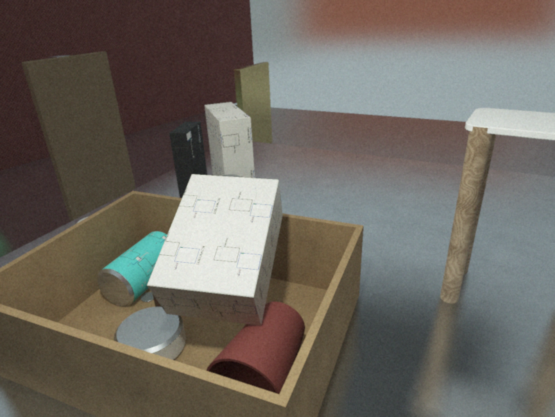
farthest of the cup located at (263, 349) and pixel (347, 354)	Pixel (347, 354).
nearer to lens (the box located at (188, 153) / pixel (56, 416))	Pixel (56, 416).
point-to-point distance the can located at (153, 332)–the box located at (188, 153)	452 millimetres.
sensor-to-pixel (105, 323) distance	567 millimetres.
